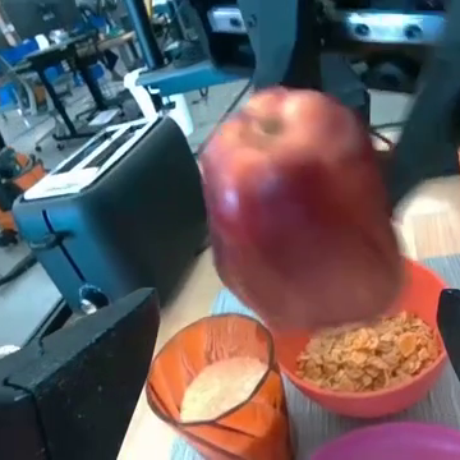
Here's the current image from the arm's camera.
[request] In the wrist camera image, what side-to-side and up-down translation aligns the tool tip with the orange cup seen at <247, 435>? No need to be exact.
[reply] left by 2 centimetres, down by 15 centimetres
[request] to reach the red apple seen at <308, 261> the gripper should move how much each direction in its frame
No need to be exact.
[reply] right by 0 centimetres, up by 1 centimetre, forward by 1 centimetre
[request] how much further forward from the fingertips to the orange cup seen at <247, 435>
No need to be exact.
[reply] 11 centimetres
